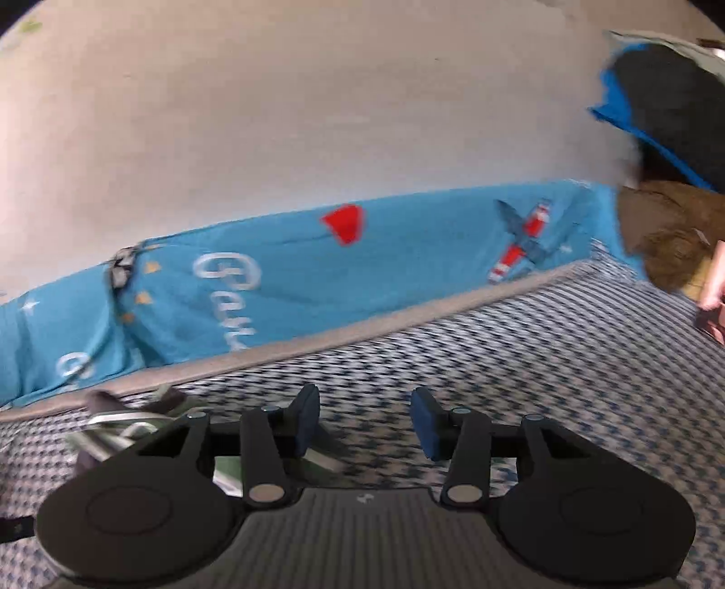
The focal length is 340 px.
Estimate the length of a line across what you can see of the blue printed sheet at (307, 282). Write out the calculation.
Actual size ~ 17.2 cm
Endpoints: (291, 212), (319, 332)
Apparent size = sqrt((319 - 291)**2 + (332 - 212)**2) = 123 px
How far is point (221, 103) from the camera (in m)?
0.42
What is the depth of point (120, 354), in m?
0.39
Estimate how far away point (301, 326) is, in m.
0.46
